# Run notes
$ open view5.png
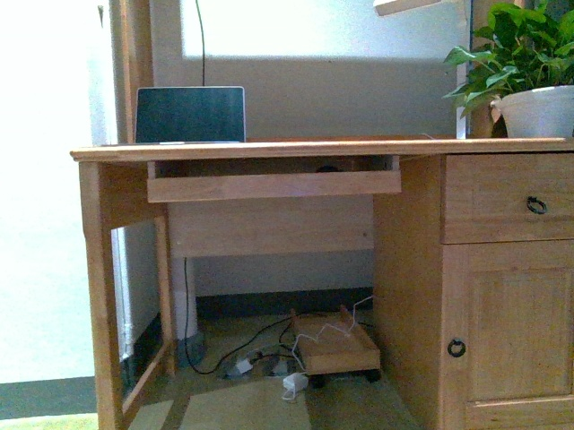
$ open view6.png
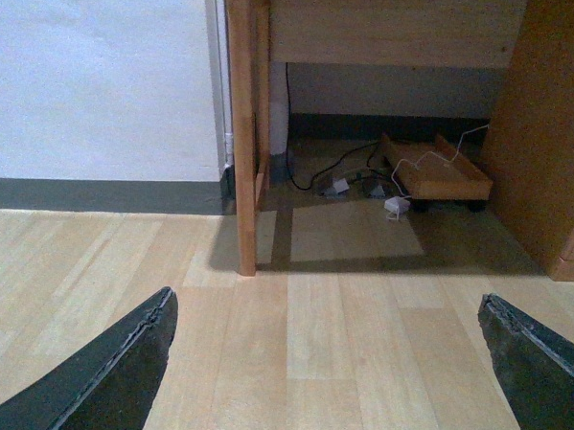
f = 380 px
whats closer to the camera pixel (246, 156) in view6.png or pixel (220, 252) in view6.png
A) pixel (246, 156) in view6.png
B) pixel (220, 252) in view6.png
A) pixel (246, 156) in view6.png
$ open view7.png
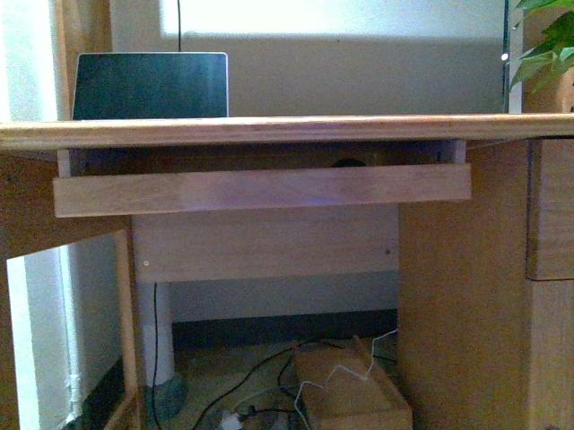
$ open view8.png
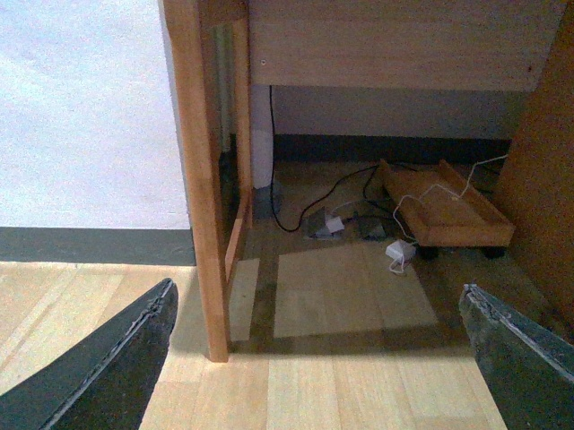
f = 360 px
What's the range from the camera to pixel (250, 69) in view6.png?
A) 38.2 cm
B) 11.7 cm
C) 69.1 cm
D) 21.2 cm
C) 69.1 cm
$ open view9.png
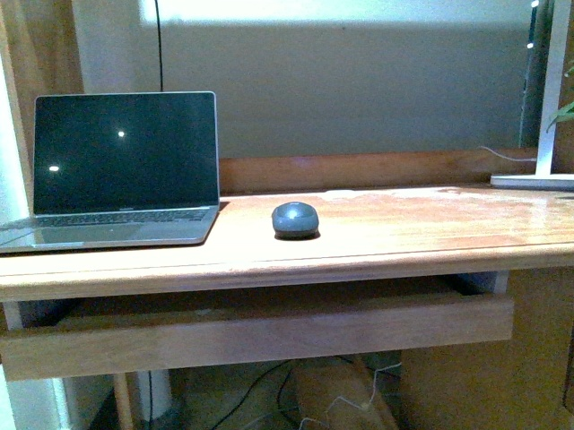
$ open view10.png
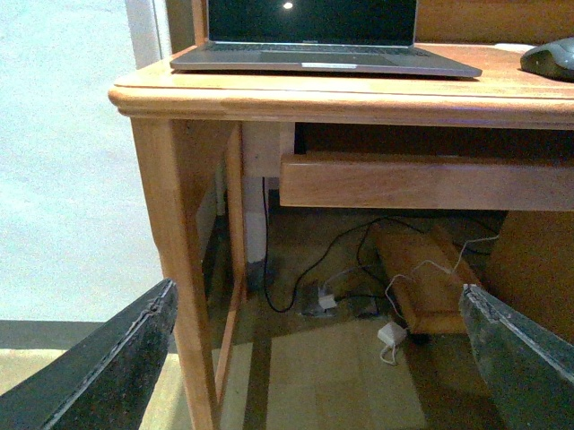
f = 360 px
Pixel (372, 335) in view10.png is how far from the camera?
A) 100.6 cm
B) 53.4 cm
A) 100.6 cm
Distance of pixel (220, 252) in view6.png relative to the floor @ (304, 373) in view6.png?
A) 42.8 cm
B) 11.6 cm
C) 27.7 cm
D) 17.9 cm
A) 42.8 cm
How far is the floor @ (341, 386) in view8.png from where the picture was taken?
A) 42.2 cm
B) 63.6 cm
B) 63.6 cm
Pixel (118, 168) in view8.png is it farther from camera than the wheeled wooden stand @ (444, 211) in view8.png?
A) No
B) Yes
A) No
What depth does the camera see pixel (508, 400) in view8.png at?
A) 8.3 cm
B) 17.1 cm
A) 8.3 cm
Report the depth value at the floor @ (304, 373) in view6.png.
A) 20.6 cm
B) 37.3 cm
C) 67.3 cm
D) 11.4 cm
C) 67.3 cm
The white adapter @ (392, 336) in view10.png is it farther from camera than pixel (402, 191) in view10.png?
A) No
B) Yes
B) Yes
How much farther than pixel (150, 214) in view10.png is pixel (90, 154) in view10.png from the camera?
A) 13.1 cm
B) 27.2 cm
B) 27.2 cm
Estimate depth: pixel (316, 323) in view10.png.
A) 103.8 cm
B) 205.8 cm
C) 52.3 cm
A) 103.8 cm
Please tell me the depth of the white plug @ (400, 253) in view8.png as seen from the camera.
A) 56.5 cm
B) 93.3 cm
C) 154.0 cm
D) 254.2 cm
B) 93.3 cm
